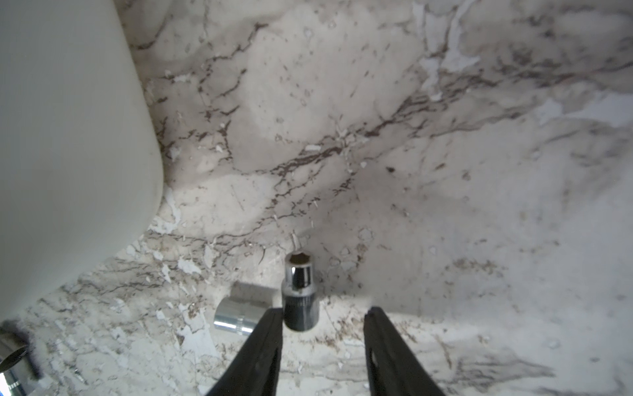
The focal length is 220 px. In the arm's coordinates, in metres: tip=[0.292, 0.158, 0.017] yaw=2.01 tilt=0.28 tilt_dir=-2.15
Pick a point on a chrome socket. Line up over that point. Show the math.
Chrome socket: at (240, 314)
Where the gripper would land: (320, 314)
Error right in the picture: about -0.038 m
Error up in the picture: about -0.003 m
Picture right, in the arm's axes = (cos(yaw), sin(yaw)) = (cos(2.01), sin(2.01)) = (-0.425, 0.905)
Picture up, in the arm's axes = (-sin(yaw), cos(yaw)) = (-0.905, -0.425)
Move = error right * picture right + error up * picture up = -0.038 * (-0.425, 0.905) + (-0.003) * (-0.905, -0.425) = (0.019, -0.033) m
Goal = tip + move = (0.292, 0.158) + (0.019, -0.033) = (0.311, 0.125) m
Distance to move = sqrt(0.019^2 + (-0.033)^2) = 0.038 m
Lined up before moving (within 0.02 m)? 0.038 >= 0.02, so no
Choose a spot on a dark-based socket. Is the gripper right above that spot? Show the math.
Dark-based socket: at (301, 297)
Where the gripper would land: (320, 314)
Error right in the picture: about -0.008 m
Error up in the picture: about 0.009 m
Picture right, in the arm's axes = (cos(yaw), sin(yaw)) = (cos(2.01), sin(2.01)) = (-0.425, 0.905)
Picture up, in the arm's axes = (-sin(yaw), cos(yaw)) = (-0.905, -0.425)
Move = error right * picture right + error up * picture up = -0.008 * (-0.425, 0.905) + 0.009 * (-0.905, -0.425) = (-0.005, -0.011) m
Goal = tip + move = (0.292, 0.158) + (-0.005, -0.011) = (0.287, 0.147) m
Distance to move = sqrt((-0.005)^2 + (-0.011)^2) = 0.012 m
Lined up (within 0.02 m)? 0.012 < 0.02, so yes
